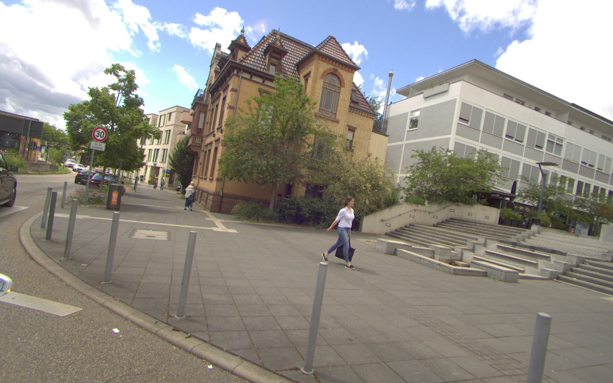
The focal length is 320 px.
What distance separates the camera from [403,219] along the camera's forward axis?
19.0 meters

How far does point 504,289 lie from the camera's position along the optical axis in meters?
7.73

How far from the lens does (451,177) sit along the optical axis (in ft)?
68.1

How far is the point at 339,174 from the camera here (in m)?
19.1

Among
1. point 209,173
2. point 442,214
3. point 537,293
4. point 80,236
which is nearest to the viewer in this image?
point 80,236

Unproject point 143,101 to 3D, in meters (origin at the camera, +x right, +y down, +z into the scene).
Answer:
(-8.44, -4.88, 16.15)

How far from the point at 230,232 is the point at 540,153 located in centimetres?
3284

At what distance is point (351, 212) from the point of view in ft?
25.7

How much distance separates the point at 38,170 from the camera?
36.4 metres

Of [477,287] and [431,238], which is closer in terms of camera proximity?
[477,287]

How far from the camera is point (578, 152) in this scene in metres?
33.3

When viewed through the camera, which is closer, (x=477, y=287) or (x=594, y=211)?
(x=477, y=287)

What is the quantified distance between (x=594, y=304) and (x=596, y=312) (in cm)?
117

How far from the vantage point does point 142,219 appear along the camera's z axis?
11.8 meters

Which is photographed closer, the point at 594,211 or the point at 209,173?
the point at 209,173

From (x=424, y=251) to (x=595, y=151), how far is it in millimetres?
35151

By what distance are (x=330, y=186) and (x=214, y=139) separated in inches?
397

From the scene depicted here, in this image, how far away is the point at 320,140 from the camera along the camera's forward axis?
2093 centimetres

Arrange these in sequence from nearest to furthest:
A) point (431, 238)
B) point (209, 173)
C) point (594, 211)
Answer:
point (431, 238) → point (209, 173) → point (594, 211)

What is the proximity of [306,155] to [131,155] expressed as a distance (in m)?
8.67

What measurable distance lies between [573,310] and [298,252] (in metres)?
6.39

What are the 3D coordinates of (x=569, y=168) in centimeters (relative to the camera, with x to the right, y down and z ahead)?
(2735, -312, 3291)

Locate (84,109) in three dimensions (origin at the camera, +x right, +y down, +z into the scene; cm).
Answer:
(-1061, -414, 1495)
